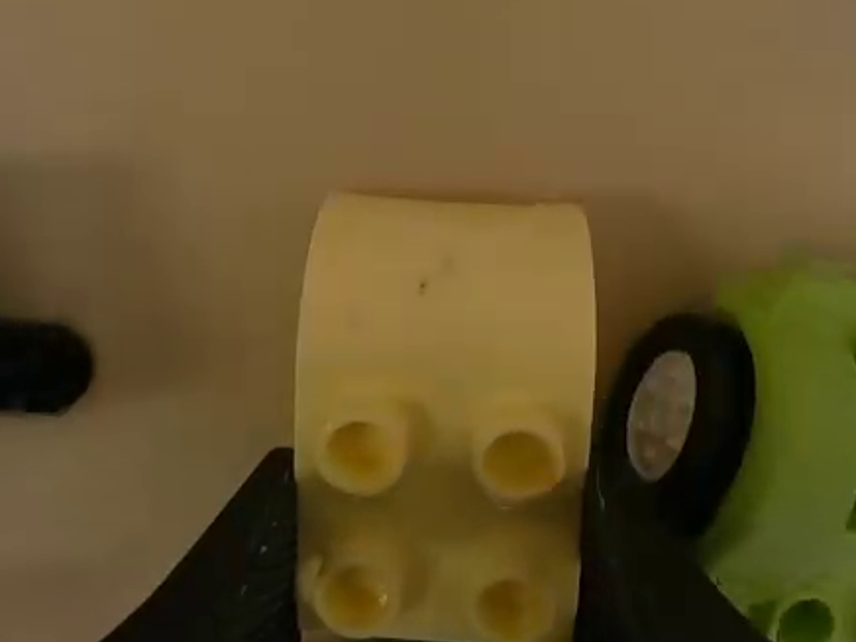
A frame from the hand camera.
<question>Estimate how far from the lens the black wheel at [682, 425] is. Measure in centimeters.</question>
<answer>Depth: 8.9 centimeters.</answer>
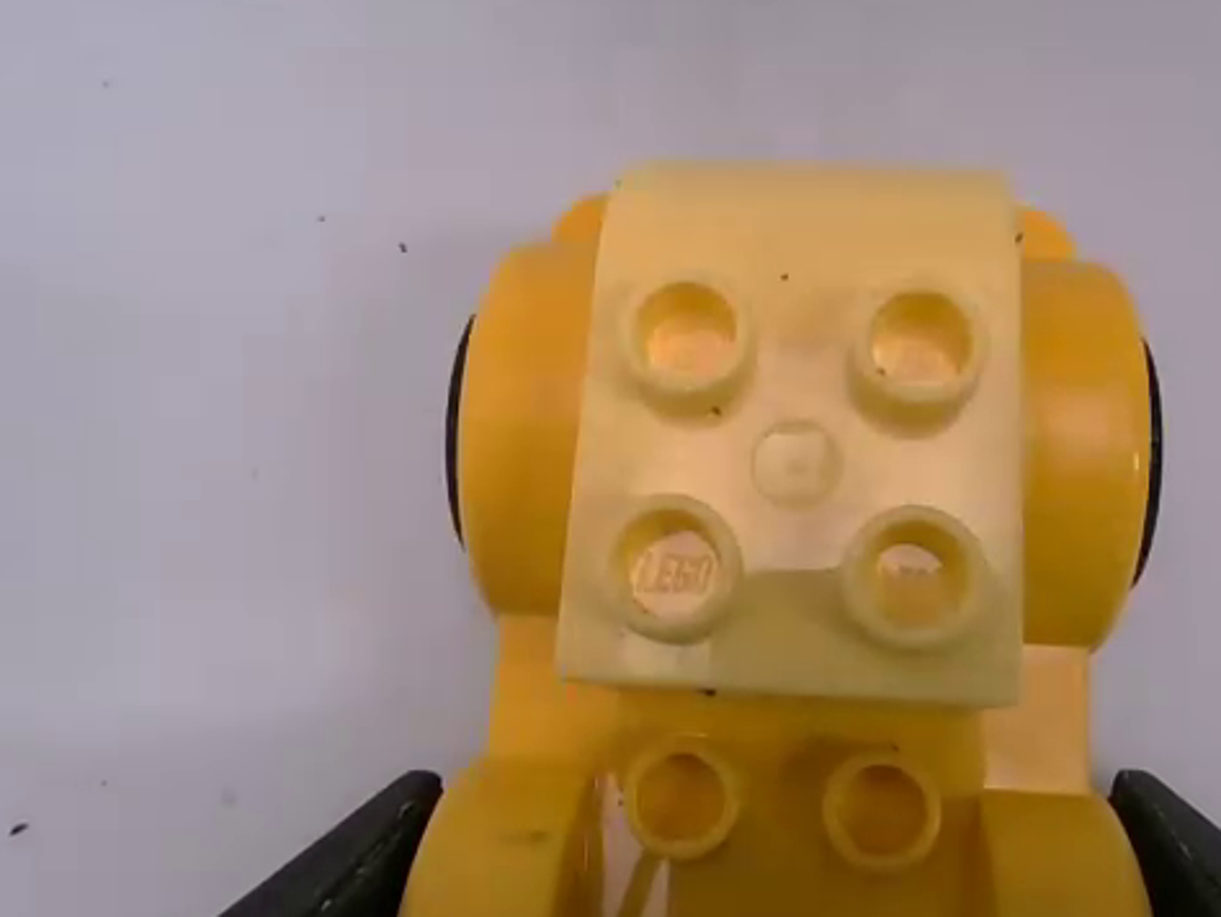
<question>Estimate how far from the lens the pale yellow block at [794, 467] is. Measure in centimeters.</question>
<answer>Depth: 7.0 centimeters.</answer>
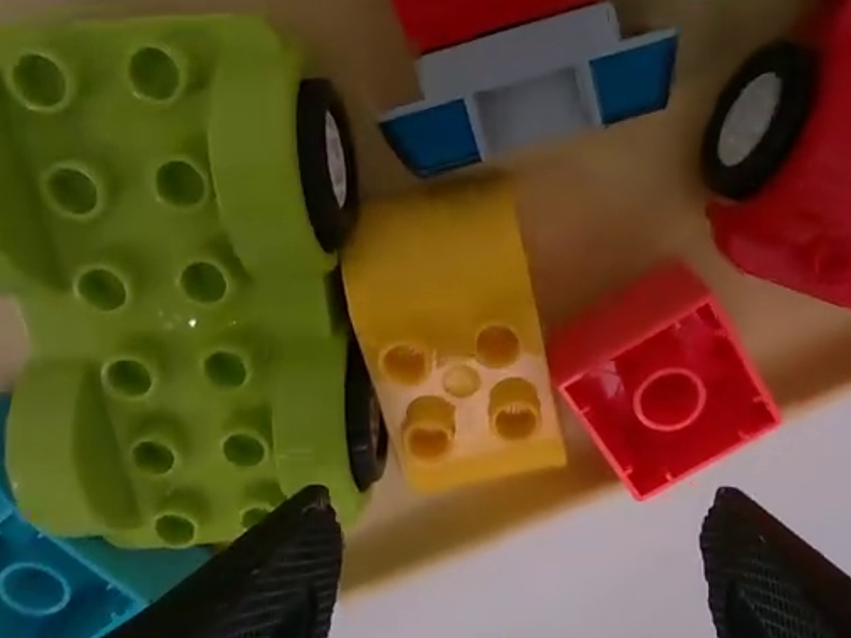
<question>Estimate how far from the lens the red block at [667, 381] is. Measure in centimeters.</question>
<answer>Depth: 12.6 centimeters.</answer>
